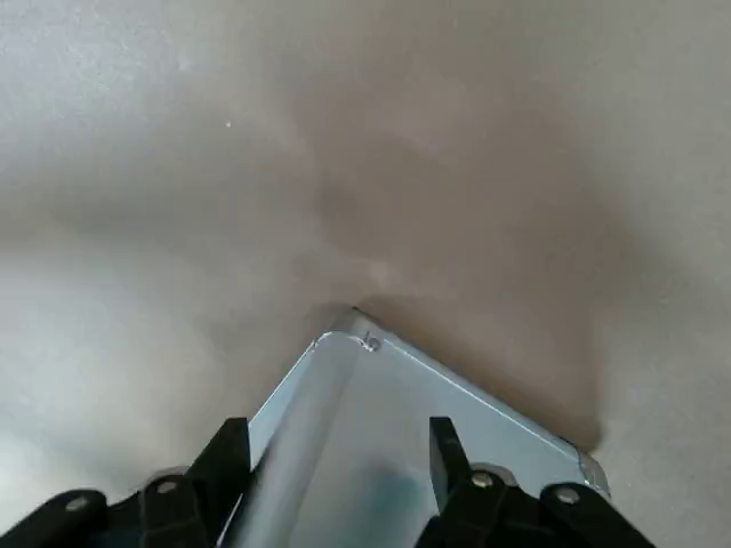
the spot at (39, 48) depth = 17.7 centimetres
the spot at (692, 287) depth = 16.8 centimetres
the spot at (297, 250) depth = 20.1 centimetres
